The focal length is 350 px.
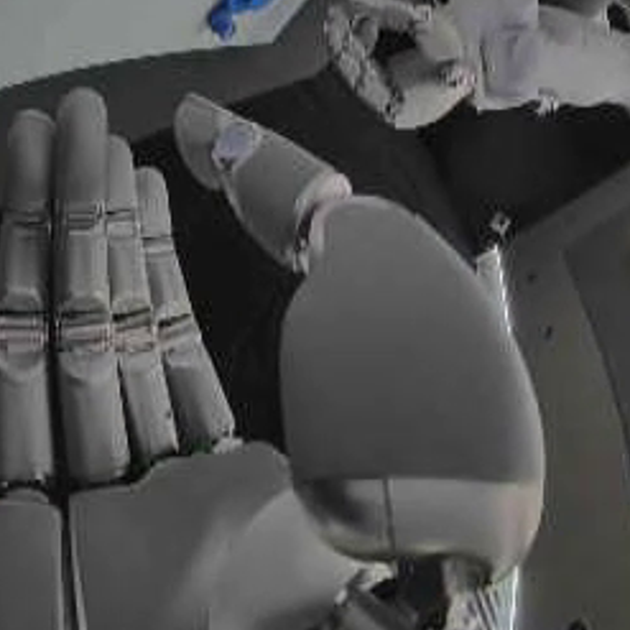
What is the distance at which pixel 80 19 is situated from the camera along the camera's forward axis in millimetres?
122

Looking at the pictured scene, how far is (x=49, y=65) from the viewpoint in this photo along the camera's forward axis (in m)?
0.129

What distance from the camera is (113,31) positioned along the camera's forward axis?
0.153 meters

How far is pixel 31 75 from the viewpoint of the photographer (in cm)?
12.3

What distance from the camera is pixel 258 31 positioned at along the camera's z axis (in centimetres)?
32.1

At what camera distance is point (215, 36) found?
25.9 centimetres

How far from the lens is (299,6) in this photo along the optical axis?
0.339 m

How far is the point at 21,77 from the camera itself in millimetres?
118
